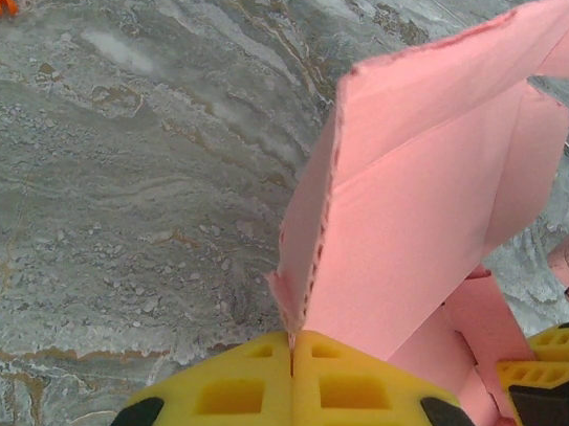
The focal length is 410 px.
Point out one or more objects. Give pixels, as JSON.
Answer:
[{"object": "box", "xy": [427, 192]}]

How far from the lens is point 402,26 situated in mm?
313

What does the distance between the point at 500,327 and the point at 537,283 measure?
12.1cm

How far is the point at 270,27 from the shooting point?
9.60 inches

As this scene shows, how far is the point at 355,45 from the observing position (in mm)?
280

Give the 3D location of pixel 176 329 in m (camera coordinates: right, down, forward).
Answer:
(-0.046, 0.050, 0.177)

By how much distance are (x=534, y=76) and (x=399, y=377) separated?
0.443 m

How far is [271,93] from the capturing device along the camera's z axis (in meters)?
0.233

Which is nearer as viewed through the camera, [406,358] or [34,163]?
[34,163]

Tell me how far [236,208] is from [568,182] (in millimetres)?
352

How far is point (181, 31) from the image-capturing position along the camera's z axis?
0.212 m

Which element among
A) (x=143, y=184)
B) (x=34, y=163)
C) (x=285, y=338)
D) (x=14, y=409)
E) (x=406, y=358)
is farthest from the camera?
(x=406, y=358)

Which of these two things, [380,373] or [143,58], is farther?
[143,58]

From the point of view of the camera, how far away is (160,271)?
0.179 meters

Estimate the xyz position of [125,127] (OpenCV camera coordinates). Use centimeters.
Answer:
(-7.2, -3.9, 18.5)

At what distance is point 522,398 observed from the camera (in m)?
0.202

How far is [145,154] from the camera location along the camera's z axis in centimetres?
18.7
